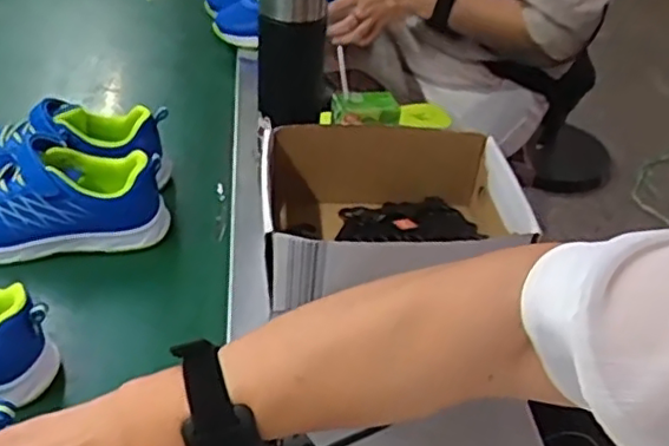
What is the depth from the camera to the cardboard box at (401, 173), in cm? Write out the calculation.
Opposite edges: (267, 271), (527, 198)
Actual span across the line of sight: about 25.5 cm
Span in the image = sqrt((527 - 267)^2 + (271 - 198)^2) = 270 px
Focal length: about 720 px
Distance = focal length * actual span / span in the image = 720 * 25.5 / 270 = 68.0 cm
